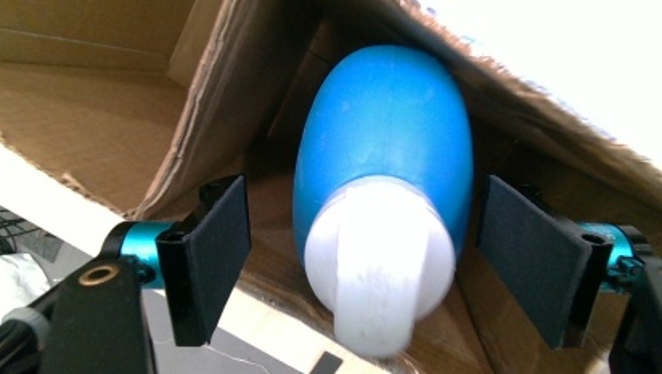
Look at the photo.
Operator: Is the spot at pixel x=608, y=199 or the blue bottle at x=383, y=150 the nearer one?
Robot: blue bottle at x=383, y=150
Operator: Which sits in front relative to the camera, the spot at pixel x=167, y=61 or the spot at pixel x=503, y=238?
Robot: spot at pixel x=503, y=238
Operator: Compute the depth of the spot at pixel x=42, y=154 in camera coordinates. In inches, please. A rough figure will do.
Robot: 4
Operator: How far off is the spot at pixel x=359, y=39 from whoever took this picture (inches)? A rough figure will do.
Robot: 9
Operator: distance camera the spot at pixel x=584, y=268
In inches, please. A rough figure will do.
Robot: 3
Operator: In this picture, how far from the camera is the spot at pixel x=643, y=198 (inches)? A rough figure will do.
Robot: 5
